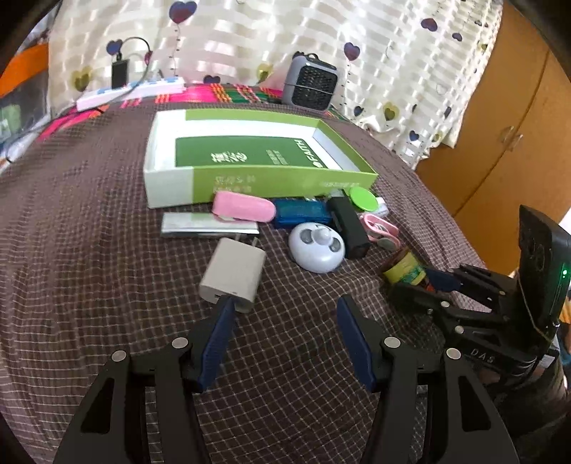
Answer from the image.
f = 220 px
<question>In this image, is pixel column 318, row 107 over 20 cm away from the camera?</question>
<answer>yes</answer>
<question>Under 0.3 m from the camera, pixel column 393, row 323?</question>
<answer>yes</answer>
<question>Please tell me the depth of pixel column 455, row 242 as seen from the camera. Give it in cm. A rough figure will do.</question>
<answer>29 cm</answer>
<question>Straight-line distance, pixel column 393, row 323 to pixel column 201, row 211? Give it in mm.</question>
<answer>184 mm</answer>
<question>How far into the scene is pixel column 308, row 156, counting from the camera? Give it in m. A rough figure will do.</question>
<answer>0.28 m</answer>
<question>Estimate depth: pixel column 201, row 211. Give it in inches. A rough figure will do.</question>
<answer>7 in</answer>
